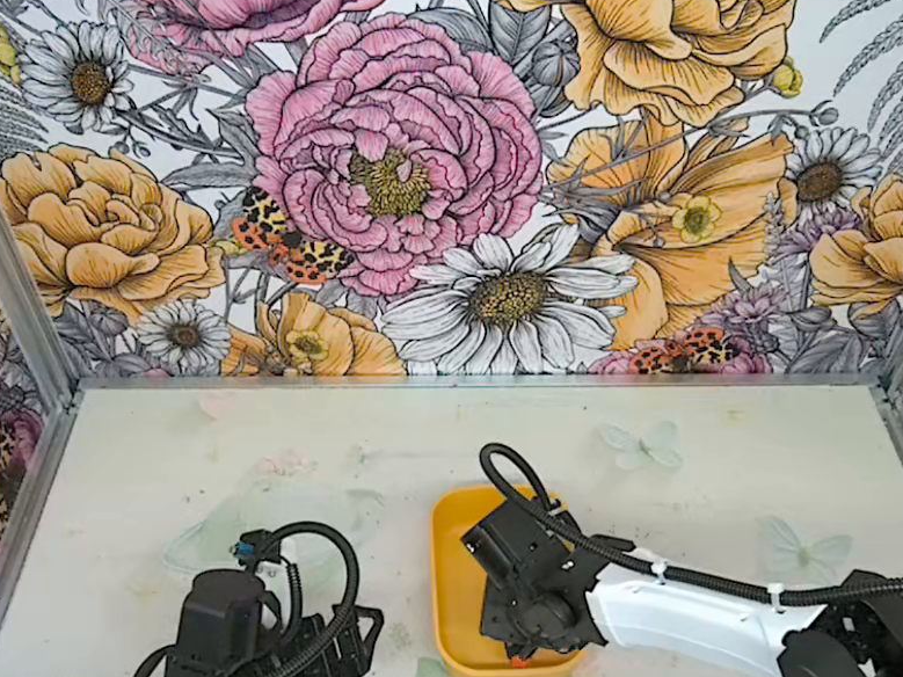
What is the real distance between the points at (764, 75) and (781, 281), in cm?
29.1
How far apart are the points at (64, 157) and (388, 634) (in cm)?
66.4
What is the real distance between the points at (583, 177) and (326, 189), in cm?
30.6
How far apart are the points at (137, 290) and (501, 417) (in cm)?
51.3
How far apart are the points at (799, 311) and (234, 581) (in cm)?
87.3
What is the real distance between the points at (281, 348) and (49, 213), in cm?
33.4
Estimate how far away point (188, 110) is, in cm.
97.2
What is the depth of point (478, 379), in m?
1.286
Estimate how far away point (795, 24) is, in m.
0.908
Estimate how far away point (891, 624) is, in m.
0.528
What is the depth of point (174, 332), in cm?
121.2
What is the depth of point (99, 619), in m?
1.022
